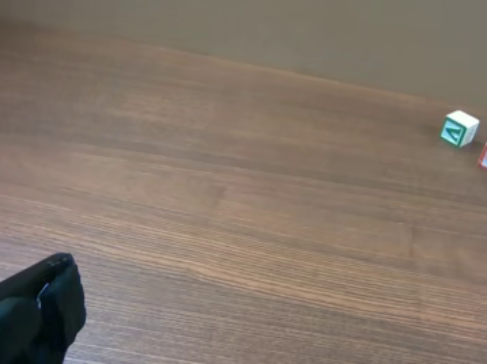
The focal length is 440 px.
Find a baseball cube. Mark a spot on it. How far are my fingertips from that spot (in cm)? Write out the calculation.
Where the fingertips would meet: pixel (291, 277), depth ≈ 9.5 cm
Baseball cube: pixel (460, 125), depth ≈ 50.6 cm
Ahead = object depth - fingertip depth = 50.6 - 9.5 = 41.1 cm
Right of the fingertips ≈ 18.9 cm
Down from the fingertips ≈ -2.8 cm
Distance = sqrt(ahead^2 + right^2 + down^2) = sqrt(41.1^2 + 18.9^2 + (-2.8)^2) = 45.3 cm
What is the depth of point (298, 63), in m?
0.627
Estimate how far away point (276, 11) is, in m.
0.596
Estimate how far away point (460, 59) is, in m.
0.596
